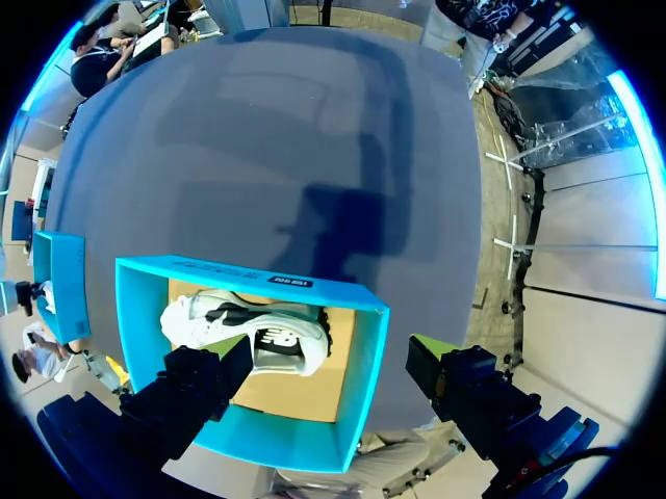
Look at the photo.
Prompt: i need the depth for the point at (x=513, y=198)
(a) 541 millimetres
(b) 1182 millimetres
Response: b

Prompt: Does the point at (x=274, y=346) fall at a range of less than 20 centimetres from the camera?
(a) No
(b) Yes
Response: a

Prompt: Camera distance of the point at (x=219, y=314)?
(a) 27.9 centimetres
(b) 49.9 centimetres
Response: a

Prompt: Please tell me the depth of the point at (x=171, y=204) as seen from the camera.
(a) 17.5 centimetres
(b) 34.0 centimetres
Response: b

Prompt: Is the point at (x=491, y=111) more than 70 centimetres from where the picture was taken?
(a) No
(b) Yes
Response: b

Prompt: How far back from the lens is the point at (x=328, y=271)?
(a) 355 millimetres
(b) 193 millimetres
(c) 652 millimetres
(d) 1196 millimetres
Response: a

